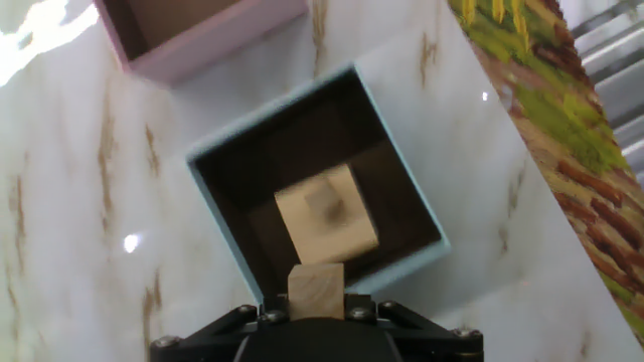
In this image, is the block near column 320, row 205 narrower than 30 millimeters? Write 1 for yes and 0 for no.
0
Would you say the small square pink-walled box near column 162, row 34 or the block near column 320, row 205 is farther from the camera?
the small square pink-walled box
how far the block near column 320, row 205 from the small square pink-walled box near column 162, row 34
215 millimeters
